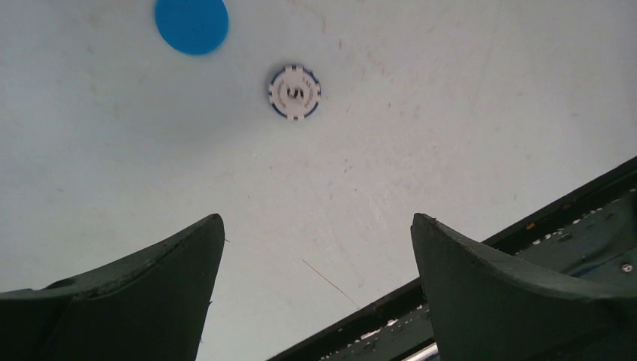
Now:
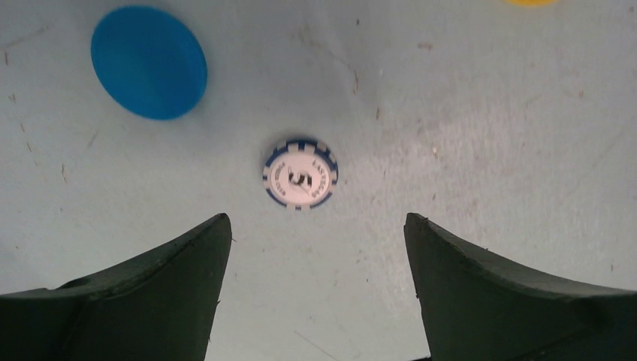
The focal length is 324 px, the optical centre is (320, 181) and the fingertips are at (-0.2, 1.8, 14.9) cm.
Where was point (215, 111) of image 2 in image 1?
[234, 48]
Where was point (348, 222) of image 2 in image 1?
[333, 132]
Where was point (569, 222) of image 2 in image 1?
[485, 119]
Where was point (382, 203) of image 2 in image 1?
[355, 113]
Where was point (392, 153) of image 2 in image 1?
[354, 72]
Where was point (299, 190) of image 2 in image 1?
[295, 102]
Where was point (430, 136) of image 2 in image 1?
[376, 57]
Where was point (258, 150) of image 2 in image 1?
[264, 75]
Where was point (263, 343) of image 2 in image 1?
[276, 279]
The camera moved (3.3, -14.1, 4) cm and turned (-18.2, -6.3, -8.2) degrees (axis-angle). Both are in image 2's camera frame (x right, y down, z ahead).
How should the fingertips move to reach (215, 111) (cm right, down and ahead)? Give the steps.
Same point in image 1: (234, 48)
Lens distortion: small
Corrected for the turn = (234, 48) rotated by (18.2, 6.3, 8.2) degrees = (289, -102)
Shift in y = -102 - 111 = -213 px
Pixels from centre = -102 - 181 = -283 px
Depth = (focal length * move down - pixels from centre * move ahead) / shift = (324 * (-14.1) - (-283) * 4) / (-213) = (-4568.4 - (-1132)) / (-213) = -3436.4 / (-213) = 16.1 cm
Right of the camera = (x - centre x) * depth / focal length = (215 - 320) * 16.1 / 324 = -5.2 cm
Down from the camera = (y - centre y) * depth / focal length = (111 - 181) * 16.1 / 324 = -3.5 cm
Offset = (right, down, depth) - fingertips = (-5.2, -3.5, 16.1) - (-0.2, 1.8, 14.9) = (-5.0, -5.3, 1.2) cm
Between the fingers? no
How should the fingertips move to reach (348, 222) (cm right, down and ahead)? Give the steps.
Same point in image 1: (333, 132)
Lens distortion: small
Corrected for the turn = (333, 132) rotated by (18.2, 6.3, 8.2) degrees = (388, 22)
Shift in y = 22 - 222 = -200 px
Pixels from centre = 22 - 181 = -159 px
Depth = (focal length * move down - pixels from centre * move ahead) / shift = (324 * (-14.1) - (-159) * 4) / (-200) = (-4568.4 - (-636)) / (-200) = -3932.4 / (-200) = 19.7 cm
Right of the camera = (x - centre x) * depth / focal length = (348 - 320) * 19.7 / 324 = 1.7 cm
Down from the camera = (y - centre y) * depth / focal length = (222 - 181) * 19.7 / 324 = 2.5 cm
Offset = (right, down, depth) - fingertips = (1.7, 2.5, 19.7) - (-0.2, 1.8, 14.9) = (1.9, 0.7, 4.8) cm
Between the fingers? no
